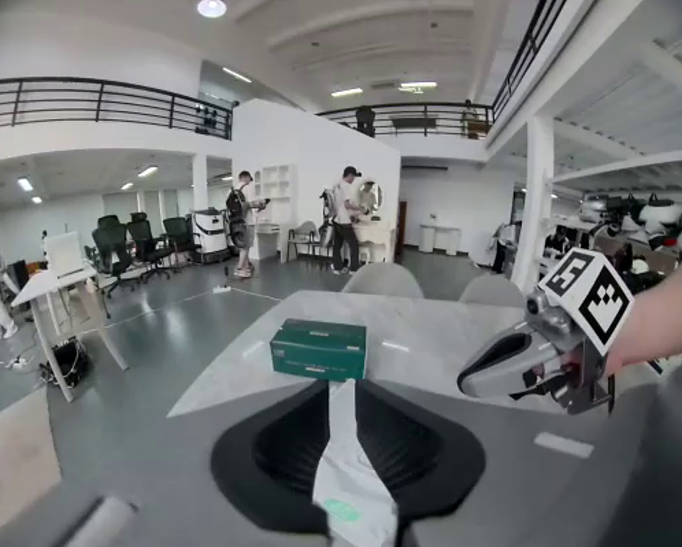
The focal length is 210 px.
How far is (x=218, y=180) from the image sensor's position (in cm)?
510.4

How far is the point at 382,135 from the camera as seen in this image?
14.956 ft

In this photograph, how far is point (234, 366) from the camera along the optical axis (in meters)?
0.36

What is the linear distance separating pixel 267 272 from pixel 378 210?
2.25 metres

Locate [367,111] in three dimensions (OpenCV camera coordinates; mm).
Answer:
(677, -4124, 4477)

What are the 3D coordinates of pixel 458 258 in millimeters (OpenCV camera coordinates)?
(2981, -397, 4844)

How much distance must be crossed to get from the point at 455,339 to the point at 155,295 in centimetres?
354.3

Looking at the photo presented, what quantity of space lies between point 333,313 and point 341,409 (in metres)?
0.32

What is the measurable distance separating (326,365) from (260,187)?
15.336 ft

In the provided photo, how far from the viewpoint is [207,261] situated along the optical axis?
12.486 ft

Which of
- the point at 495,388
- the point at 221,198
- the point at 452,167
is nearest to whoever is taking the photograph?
the point at 495,388

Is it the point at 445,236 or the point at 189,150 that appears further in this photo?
the point at 445,236

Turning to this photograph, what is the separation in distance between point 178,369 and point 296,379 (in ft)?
5.26

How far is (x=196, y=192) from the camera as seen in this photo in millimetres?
3894

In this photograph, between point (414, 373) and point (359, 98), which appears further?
point (359, 98)

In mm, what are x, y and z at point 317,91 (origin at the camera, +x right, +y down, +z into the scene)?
(-710, -5460, 5004)

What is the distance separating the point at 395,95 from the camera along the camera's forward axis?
4535mm

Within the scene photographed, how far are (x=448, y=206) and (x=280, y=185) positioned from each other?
412.6cm

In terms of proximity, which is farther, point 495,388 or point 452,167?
point 452,167

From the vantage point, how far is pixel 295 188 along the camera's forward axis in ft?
12.95

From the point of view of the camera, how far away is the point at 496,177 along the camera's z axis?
4.24 m

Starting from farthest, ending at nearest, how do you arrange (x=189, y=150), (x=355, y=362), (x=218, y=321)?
(x=189, y=150) > (x=218, y=321) > (x=355, y=362)

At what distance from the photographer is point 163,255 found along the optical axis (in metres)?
3.06
